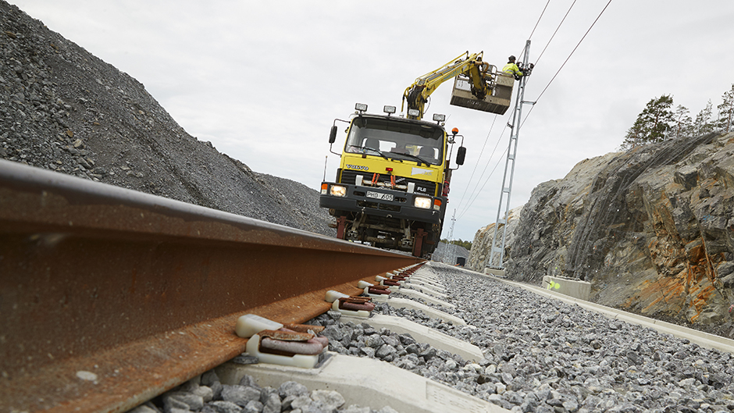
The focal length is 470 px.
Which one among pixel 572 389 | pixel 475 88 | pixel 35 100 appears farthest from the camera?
pixel 475 88

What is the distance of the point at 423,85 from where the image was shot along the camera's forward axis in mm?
13000

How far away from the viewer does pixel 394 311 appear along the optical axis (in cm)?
321

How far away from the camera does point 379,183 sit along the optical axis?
9.99 m

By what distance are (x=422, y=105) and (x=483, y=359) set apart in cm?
1155

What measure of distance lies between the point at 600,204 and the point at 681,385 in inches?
653

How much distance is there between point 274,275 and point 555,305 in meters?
5.14

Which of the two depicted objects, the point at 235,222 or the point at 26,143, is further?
the point at 26,143

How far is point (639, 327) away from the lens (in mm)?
5016

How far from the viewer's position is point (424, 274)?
867 centimetres

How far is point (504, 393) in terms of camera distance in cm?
200

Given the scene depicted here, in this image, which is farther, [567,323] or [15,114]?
[15,114]

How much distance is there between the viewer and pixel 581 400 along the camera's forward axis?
218cm

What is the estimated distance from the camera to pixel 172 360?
1.17 meters

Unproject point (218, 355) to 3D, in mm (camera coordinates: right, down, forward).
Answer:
(-407, 408, 1280)

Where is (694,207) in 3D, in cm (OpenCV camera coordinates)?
(749, 2, 1071)

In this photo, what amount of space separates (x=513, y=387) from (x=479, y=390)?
0.26 m

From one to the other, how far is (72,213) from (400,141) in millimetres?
9759

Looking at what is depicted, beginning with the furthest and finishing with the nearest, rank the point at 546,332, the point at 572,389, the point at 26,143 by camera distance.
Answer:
the point at 26,143 → the point at 546,332 → the point at 572,389

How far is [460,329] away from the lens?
3270 millimetres

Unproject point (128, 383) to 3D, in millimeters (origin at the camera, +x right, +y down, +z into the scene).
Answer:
(-506, 376, 994)

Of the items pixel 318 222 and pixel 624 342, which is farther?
pixel 318 222

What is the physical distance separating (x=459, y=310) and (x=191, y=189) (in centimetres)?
1047
